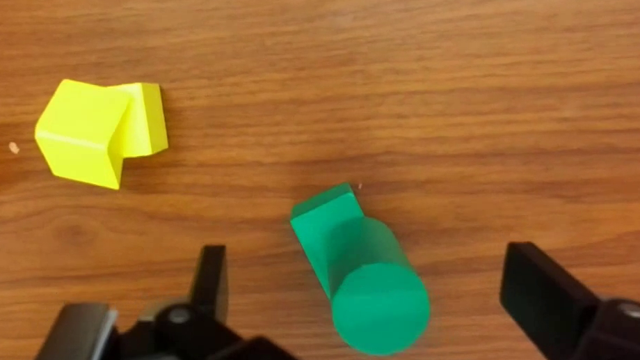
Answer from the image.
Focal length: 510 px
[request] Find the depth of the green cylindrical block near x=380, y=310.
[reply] ~174 mm
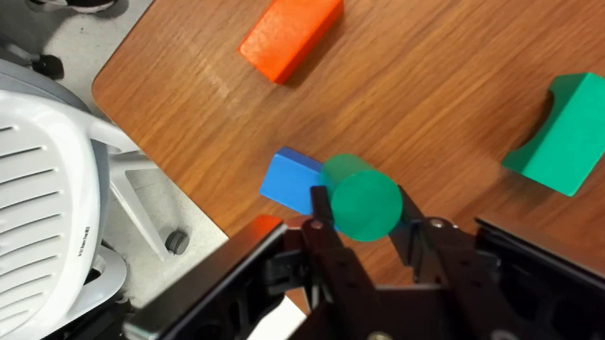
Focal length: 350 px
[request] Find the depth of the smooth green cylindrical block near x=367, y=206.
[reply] ~148 mm
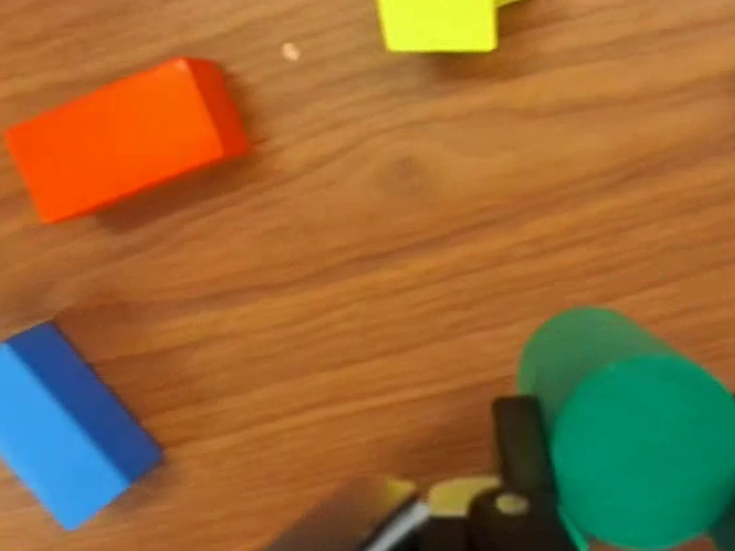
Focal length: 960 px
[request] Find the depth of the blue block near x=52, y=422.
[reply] ~303 mm
